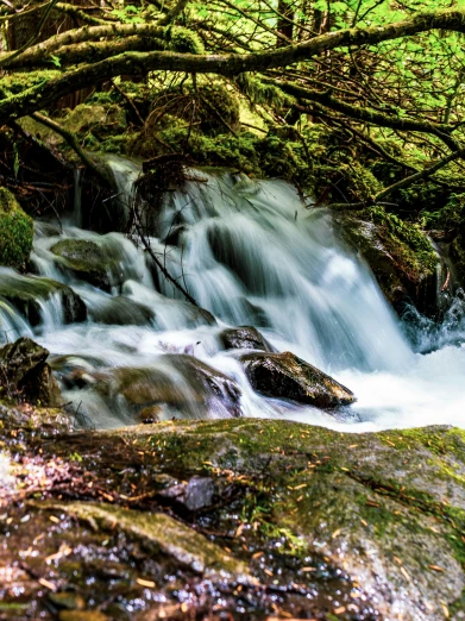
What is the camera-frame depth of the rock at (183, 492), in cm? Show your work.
Edges: (164, 499), (213, 479)
Actual span parallel to the image plane ≈ 17.2 cm
Apparent span = √((213 - 164)² + (499 - 479)²) = 53 px
Focal length ≈ 600 px
Distance from the camera = focal length × actual span / apparent span = 600 × 17.2 / 53 = 194.7 cm
